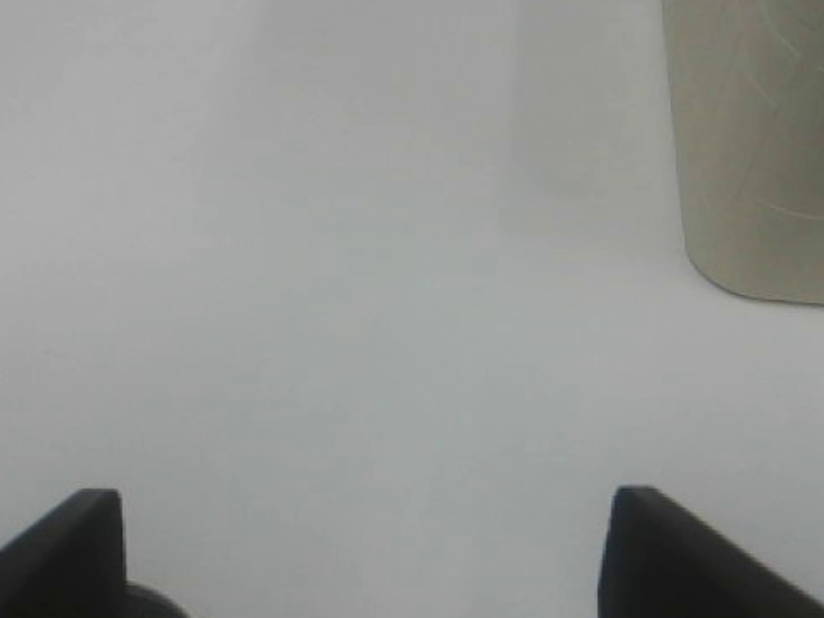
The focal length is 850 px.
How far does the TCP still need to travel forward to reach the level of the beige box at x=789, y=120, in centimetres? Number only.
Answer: 20.9
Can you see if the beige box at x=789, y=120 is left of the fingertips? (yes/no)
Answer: no
